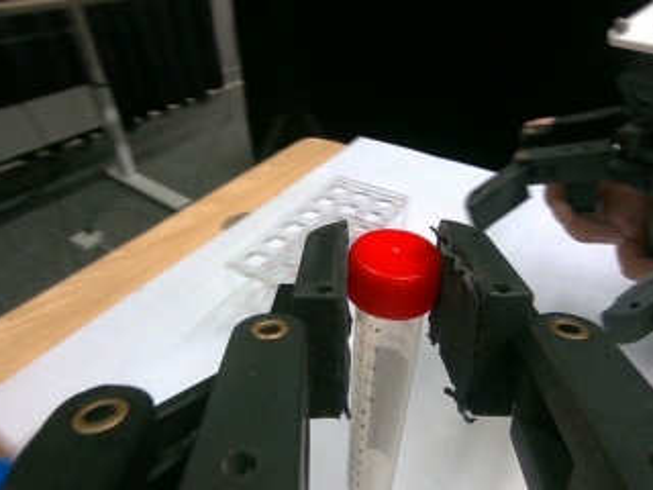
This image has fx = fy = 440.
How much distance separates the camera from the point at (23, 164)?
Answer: 1.99 metres
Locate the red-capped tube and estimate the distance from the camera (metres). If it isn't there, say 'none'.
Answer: (390, 307), 0.09 metres
